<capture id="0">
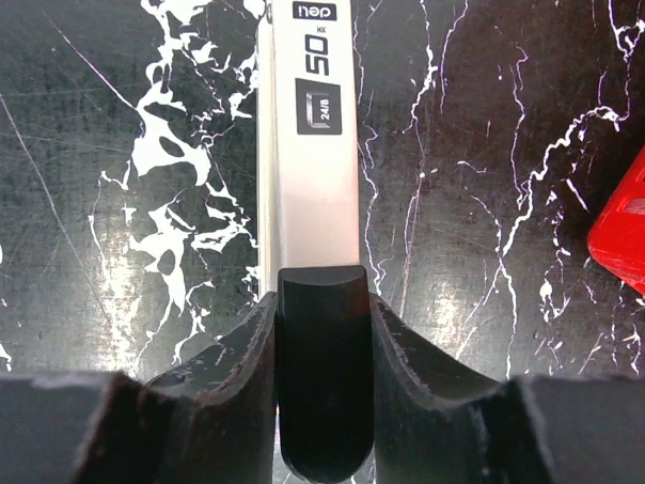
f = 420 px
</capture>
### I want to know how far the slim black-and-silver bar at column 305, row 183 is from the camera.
121 millimeters

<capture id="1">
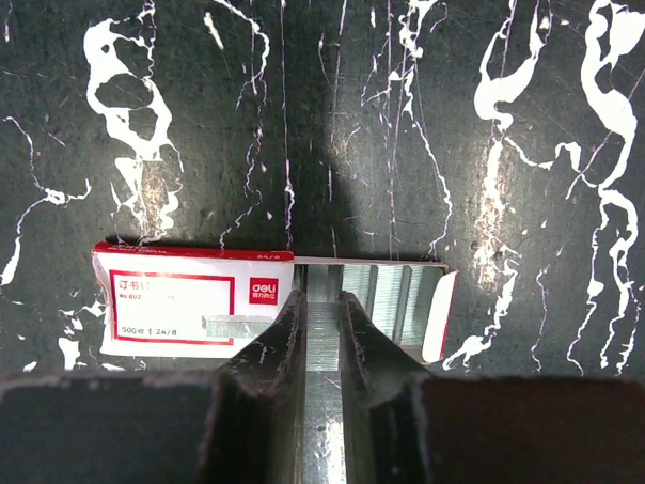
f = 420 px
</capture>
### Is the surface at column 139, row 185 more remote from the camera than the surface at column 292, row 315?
yes

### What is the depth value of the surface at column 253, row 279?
151 millimeters

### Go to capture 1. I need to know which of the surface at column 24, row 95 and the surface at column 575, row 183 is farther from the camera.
the surface at column 575, row 183

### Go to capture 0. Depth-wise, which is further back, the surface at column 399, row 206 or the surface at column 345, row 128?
the surface at column 399, row 206

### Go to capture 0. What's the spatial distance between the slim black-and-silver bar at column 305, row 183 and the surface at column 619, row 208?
130 millimeters

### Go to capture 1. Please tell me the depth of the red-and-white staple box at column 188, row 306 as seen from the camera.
151 millimeters

